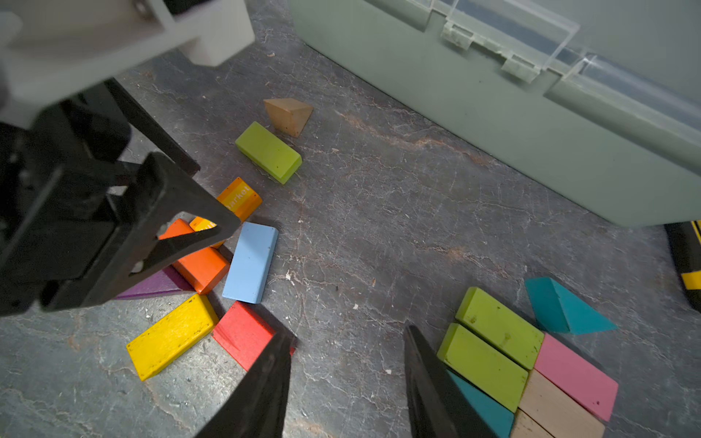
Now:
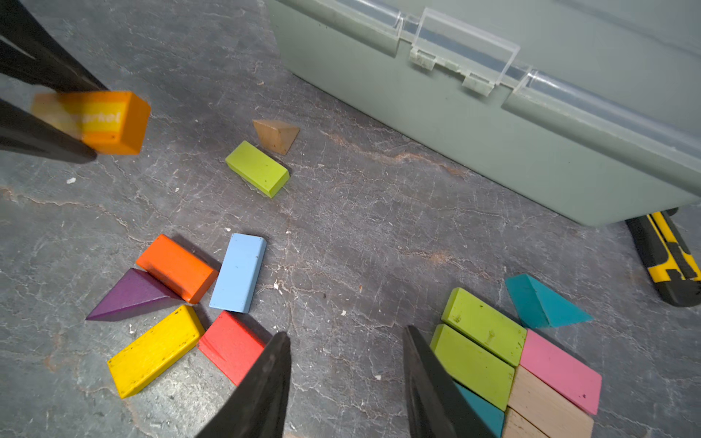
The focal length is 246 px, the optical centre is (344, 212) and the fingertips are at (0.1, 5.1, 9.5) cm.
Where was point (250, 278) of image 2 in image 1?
[262, 269]
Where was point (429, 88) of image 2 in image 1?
[462, 69]
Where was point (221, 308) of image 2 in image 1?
[234, 299]
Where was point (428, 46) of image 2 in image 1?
[466, 20]
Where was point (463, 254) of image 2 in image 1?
[482, 251]
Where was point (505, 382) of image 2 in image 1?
[517, 385]
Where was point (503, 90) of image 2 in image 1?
[550, 76]
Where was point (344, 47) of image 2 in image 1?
[366, 17]
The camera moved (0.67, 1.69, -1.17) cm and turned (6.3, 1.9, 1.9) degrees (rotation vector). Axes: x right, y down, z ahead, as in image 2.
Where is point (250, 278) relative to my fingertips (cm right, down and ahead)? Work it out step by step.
Match in image 1: (262, 269)
Lens distortion: small
Corrected for the turn = (262, 269) rotated by (-6.3, -1.9, -1.9) degrees = (252, 302)
Shift in y = 302 - 278 = 24 px
Pixels from centre = 302 - 212 = 90 px
Depth = (focal length * move down - pixels from centre * move ahead) / shift = (246 * 1.69 - 90 * (-1.17)) / 24 = (415.74 - (-105.3)) / 24 = 521.04 / 24 = 21.7 cm
Right of the camera ≈ -8.3 cm
Down from the camera ≈ 5.5 cm
From the fingertips = (right, down, depth) - fingertips = (-8.3, 5.5, 21.7) - (0.1, 5.1, 9.5) = (-8.4, 0.4, 12.2) cm
If I closed now, would that point be between the fingertips? no
